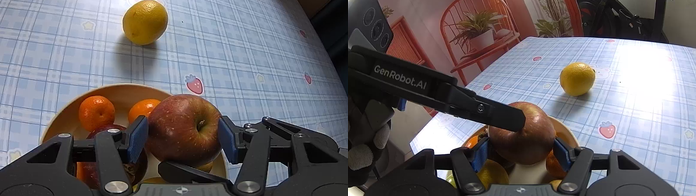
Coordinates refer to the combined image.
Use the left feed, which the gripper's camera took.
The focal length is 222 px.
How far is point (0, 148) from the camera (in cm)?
13.8
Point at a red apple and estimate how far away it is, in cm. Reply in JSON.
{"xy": [181, 128], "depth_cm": 12.9}
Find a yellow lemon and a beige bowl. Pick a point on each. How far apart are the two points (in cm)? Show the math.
Yellow lemon: at (145, 22), depth: about 24.2 cm
Beige bowl: at (127, 88), depth: about 20.3 cm
Difference across the image: about 7.0 cm
Depth difference = 24.2 - 20.3 = 3.9 cm
Total distance = sqrt(difference across the image^2 + depth difference^2) = sqrt(7.0^2 + 3.9^2) = 8.0 cm
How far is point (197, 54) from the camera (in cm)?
30.2
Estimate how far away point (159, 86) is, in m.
0.248
